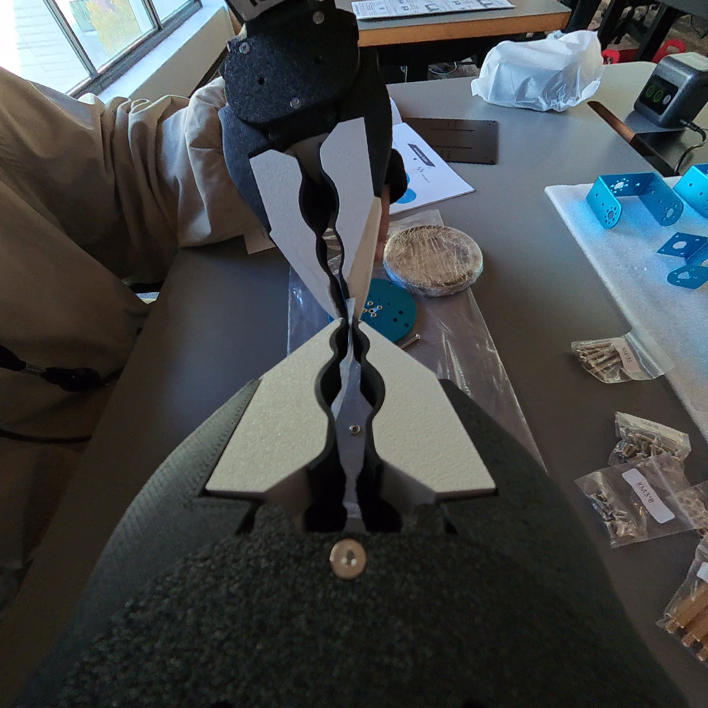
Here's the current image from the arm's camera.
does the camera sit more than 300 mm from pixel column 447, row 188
Yes
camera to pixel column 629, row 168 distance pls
371 mm
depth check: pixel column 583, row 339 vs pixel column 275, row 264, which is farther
Pixel column 275, row 264
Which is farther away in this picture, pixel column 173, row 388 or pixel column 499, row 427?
Pixel column 173, row 388
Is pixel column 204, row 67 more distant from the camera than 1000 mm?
Yes
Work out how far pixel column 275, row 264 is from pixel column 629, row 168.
453 mm
